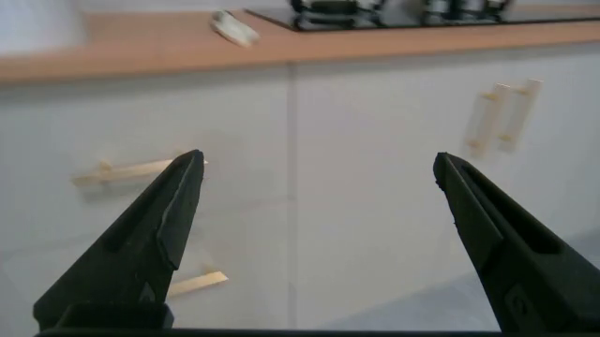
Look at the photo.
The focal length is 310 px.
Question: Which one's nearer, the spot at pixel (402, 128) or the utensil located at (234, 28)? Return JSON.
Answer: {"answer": "utensil located at (234, 28)"}

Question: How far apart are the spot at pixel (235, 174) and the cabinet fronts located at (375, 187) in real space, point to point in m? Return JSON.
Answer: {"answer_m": 0.298}

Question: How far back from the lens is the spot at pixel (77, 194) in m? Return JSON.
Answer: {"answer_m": 0.403}

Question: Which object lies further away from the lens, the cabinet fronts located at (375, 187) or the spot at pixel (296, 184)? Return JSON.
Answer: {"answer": "cabinet fronts located at (375, 187)"}

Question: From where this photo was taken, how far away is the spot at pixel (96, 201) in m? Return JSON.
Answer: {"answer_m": 0.417}

